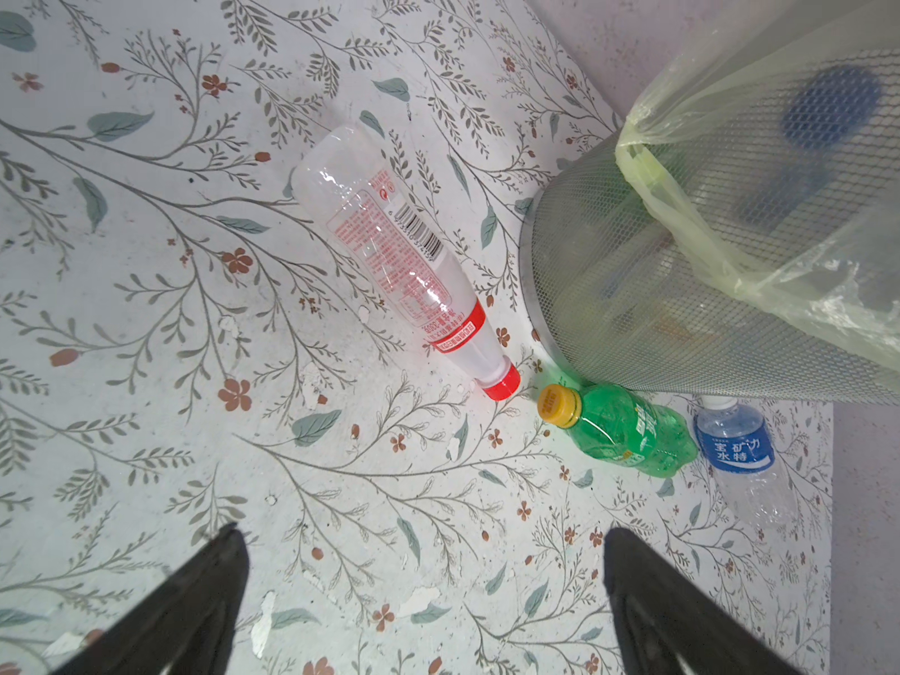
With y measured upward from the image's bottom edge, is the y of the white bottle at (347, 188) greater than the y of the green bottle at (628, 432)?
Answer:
Yes
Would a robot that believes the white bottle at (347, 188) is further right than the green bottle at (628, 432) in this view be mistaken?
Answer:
Yes
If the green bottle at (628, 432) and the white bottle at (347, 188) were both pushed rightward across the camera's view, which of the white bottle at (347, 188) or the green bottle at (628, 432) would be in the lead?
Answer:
The green bottle
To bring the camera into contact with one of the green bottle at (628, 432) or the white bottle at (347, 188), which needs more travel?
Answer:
The green bottle
